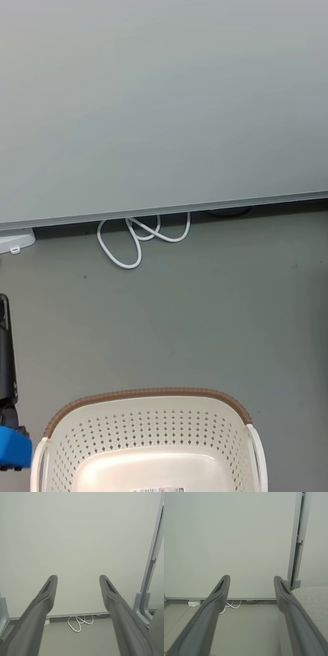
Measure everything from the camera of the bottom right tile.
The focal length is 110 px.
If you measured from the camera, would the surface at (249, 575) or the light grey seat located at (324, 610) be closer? The light grey seat located at (324, 610) is nearer.
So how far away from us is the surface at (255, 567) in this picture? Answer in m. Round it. Maybe 0.74 metres.
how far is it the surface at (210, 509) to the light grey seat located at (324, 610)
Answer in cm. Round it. Estimated: 71 centimetres.
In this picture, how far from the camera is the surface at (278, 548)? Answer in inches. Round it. About 27 inches.
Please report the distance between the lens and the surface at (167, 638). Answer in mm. 658 millimetres.
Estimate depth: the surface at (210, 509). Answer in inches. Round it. It's roughly 24 inches from the lens.
